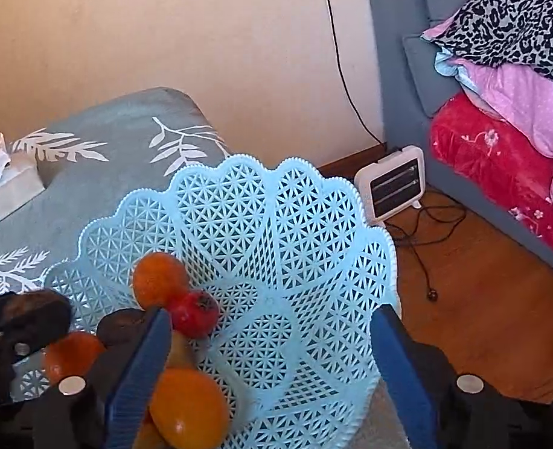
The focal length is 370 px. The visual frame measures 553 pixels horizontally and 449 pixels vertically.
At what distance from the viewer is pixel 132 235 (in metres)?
0.249

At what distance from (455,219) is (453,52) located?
2.045 feet

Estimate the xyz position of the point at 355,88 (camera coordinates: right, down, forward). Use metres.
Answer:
(0.336, -0.576, 1.477)

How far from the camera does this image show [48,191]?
0.418 meters

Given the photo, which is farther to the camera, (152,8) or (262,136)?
(262,136)

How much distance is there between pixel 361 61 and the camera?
1419 millimetres

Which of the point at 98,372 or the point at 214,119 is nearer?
the point at 98,372

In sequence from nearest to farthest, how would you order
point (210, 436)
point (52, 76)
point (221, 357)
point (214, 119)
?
1. point (210, 436)
2. point (221, 357)
3. point (52, 76)
4. point (214, 119)

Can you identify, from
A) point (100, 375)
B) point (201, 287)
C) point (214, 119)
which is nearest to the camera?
point (100, 375)

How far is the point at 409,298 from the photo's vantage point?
3.612 ft

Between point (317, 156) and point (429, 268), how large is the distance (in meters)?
0.690

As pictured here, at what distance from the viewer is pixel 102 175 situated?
1.371 ft

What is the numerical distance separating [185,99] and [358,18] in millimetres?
1072

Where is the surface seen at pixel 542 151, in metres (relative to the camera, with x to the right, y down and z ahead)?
(0.802, -0.215, 0.894)

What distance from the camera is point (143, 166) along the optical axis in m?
0.407

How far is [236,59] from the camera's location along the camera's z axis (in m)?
1.232

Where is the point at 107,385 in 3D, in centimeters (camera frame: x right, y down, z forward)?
(-3.9, 3.8, 7.5)

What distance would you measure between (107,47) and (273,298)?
116.1 centimetres

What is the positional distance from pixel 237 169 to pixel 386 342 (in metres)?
0.161

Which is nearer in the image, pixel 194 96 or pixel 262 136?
pixel 194 96

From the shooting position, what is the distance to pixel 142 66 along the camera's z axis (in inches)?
43.72

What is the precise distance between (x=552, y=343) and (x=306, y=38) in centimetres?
135.1

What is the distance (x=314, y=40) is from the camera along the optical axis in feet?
4.270
